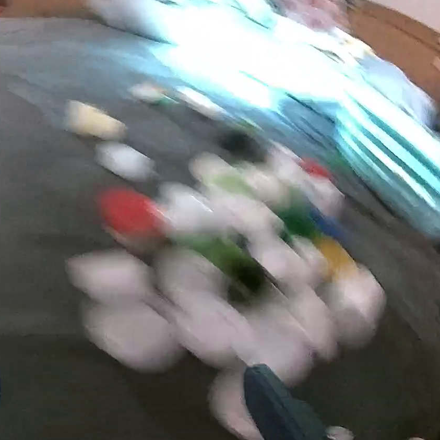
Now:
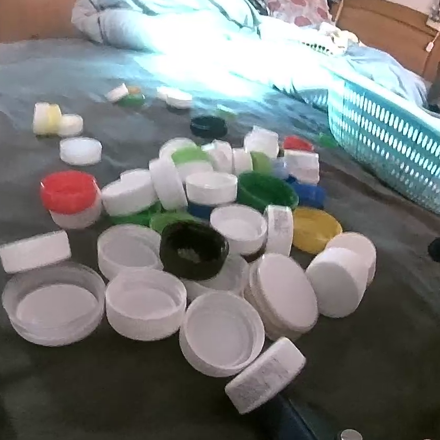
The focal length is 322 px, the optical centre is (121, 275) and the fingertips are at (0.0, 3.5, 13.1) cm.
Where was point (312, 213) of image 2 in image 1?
[327, 243]
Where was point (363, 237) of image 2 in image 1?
[370, 276]
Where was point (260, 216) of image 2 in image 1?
[291, 249]
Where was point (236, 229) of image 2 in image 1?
[273, 262]
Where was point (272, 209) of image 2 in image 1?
[298, 239]
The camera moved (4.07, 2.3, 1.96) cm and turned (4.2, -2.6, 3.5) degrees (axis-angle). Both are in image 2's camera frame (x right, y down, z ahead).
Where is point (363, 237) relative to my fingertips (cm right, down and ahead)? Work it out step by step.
In image 1: (370, 276)
Lens distortion: too large to triangulate
Depth ≈ 14.2 cm
Right of the camera ≈ 13.5 cm
Down from the camera ≈ -2.1 cm
From the fingertips = (right, down, depth) - fingertips = (13.5, -2.1, 14.2) - (0.0, 3.5, 13.1) = (13.5, -5.6, 1.1) cm
Is that point where the fingertips would close? no
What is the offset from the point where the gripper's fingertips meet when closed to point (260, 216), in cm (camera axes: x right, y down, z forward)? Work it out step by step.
In image 1: (291, 249)
Lens distortion: too large to triangulate
Depth ≈ 15.6 cm
Right of the camera ≈ 7.3 cm
Down from the camera ≈ -3.1 cm
From the fingertips = (right, down, depth) - fingertips = (7.3, -3.1, 15.6) - (0.0, 3.5, 13.1) = (7.3, -6.6, 2.5) cm
Is that point where the fingertips would close? no
